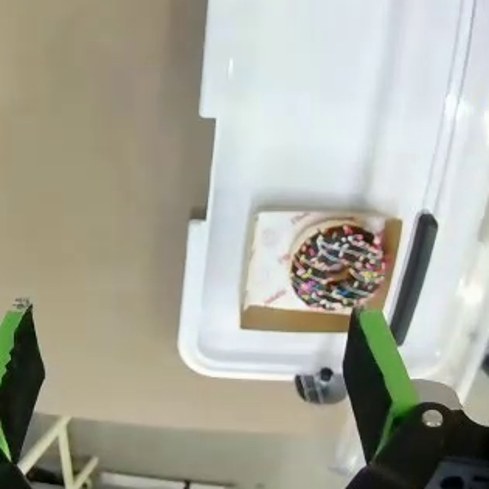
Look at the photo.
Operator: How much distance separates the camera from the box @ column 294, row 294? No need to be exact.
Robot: 21 in.
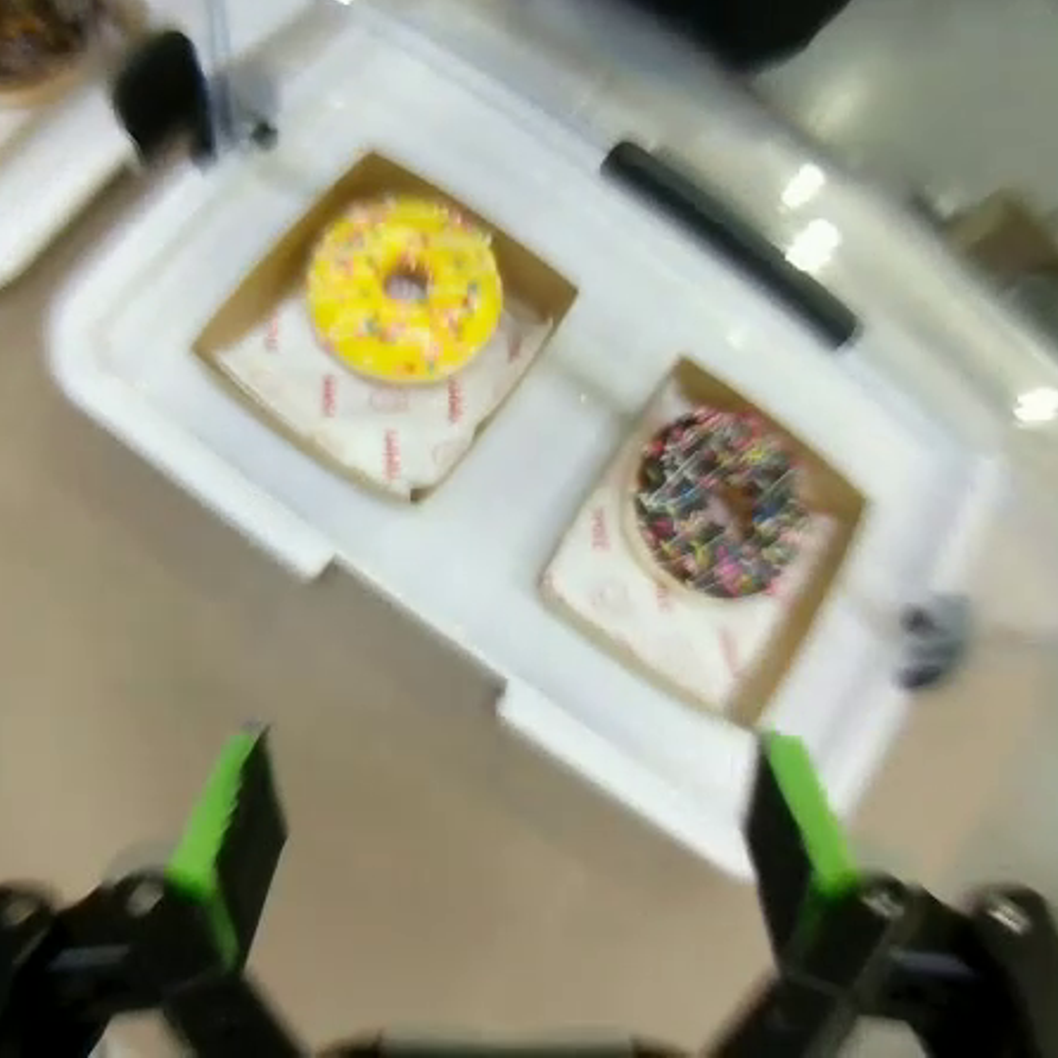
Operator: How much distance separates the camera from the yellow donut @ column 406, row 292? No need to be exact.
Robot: 16 in.
